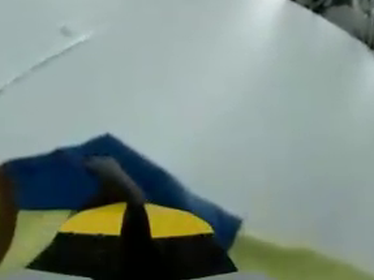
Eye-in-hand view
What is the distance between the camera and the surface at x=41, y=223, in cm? 19.6 centimeters
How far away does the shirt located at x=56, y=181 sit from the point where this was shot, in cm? 21.8 centimeters
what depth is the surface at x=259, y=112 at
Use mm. 331 millimeters
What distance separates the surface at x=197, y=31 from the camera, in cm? 40.8 centimeters
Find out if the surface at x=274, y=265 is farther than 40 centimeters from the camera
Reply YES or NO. NO
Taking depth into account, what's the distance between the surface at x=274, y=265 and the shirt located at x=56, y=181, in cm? 20.6 centimeters
